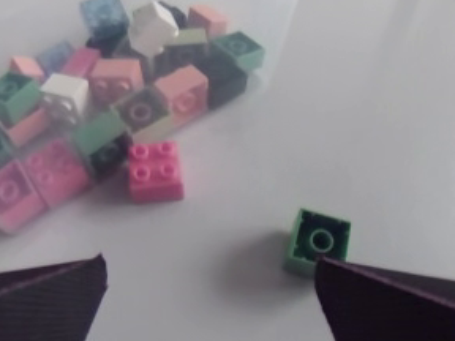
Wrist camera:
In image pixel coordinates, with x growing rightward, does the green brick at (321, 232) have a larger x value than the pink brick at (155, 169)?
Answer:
yes
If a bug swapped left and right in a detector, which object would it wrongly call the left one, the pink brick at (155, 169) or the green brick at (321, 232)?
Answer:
the green brick
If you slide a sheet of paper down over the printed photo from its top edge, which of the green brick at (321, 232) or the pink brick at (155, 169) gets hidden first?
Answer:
the pink brick
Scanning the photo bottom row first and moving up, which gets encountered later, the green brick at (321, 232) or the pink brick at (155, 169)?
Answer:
the pink brick
